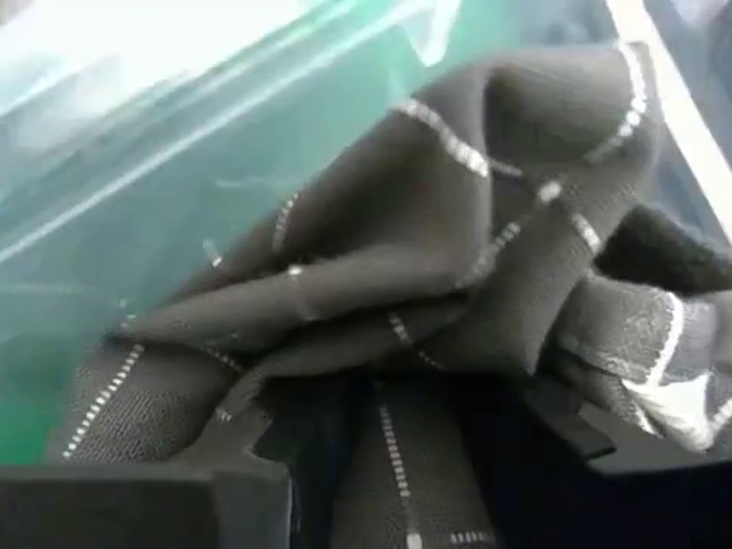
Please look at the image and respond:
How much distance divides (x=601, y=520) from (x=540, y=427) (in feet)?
0.049

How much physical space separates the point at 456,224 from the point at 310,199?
2.3 cm

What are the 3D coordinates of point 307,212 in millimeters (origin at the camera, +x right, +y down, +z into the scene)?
(-9, -10, 77)

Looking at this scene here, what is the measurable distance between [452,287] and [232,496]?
4.1cm

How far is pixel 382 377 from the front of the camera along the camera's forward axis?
92 mm

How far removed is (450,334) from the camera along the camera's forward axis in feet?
0.267

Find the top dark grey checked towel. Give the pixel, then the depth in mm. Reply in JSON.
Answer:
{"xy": [394, 351], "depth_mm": 84}

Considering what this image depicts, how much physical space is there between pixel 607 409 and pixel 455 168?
4.9 centimetres

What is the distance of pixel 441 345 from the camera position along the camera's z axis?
8.3cm

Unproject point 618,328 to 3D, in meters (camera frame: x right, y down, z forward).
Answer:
(0.042, 0.009, 0.082)

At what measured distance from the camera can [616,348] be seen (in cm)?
8.2

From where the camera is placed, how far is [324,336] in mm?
80

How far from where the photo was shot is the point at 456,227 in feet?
0.226

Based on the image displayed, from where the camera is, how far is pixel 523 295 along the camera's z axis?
0.076 m

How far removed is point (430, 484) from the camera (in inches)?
3.11
